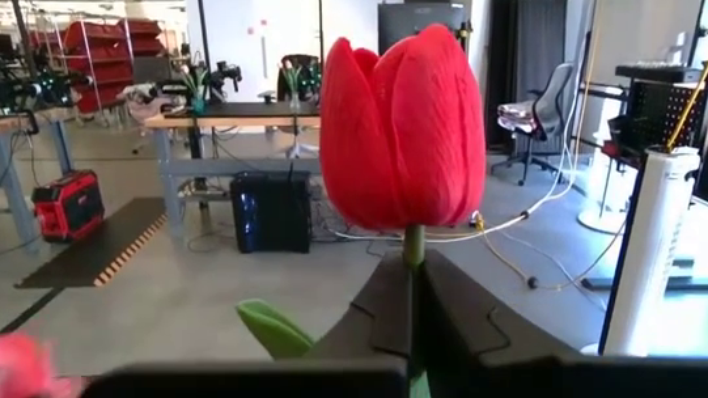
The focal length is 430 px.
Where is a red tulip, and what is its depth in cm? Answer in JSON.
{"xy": [402, 118], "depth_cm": 9.5}
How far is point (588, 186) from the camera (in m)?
3.748
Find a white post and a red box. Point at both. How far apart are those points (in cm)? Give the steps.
White post: pixel (647, 252), depth: about 145.9 cm
Red box: pixel (70, 203), depth: about 306.2 cm
Difference in the image plane: about 310.2 cm
Depth difference = 306.2 - 145.9 = 160.3 cm
Straight-line distance = sqrt(difference in the image plane^2 + depth difference^2) = sqrt(310.2^2 + 160.3^2) = 349.2 cm
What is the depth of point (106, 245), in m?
2.971
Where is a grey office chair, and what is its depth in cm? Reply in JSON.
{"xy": [547, 106], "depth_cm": 387.0}
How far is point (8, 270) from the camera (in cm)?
265.3
